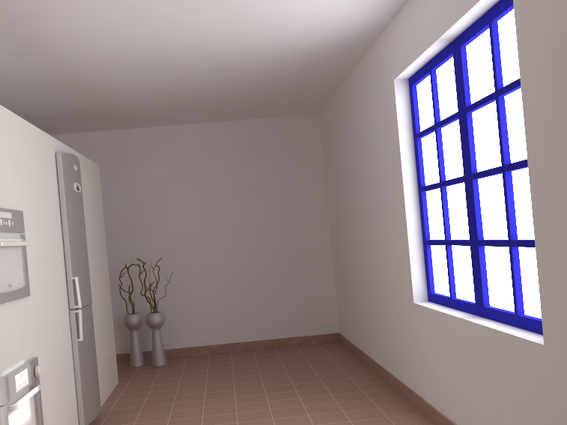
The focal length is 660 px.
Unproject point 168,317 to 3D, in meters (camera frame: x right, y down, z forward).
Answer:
(-1.24, 1.13, 7.07)

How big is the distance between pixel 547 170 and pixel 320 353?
4.50m

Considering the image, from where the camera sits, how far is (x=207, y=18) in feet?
12.6

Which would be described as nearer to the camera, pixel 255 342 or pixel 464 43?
pixel 464 43

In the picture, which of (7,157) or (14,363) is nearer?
(14,363)

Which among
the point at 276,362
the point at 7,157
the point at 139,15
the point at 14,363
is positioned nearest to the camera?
the point at 14,363

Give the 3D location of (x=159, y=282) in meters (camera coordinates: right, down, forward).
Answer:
(-1.34, 0.75, 7.08)

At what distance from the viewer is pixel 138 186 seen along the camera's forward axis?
23.3 feet

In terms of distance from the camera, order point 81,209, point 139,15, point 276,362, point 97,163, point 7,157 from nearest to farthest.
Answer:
point 7,157 < point 139,15 < point 81,209 < point 276,362 < point 97,163

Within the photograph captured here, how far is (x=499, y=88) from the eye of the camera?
3.04m

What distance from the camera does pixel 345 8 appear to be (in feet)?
12.9

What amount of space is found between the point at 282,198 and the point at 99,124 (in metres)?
2.07

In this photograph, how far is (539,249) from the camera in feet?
8.37

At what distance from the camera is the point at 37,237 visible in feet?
12.4

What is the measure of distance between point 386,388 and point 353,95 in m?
2.37

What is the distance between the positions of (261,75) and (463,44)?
87.9 inches

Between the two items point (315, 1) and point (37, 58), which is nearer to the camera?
point (315, 1)

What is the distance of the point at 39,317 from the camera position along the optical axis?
11.9ft

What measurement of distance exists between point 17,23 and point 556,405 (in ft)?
10.6

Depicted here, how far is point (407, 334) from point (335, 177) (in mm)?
2487

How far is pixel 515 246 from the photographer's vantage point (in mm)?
2976

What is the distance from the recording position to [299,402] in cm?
475

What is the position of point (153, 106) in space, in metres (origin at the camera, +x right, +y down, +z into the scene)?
(-1.20, -0.97, 6.11)
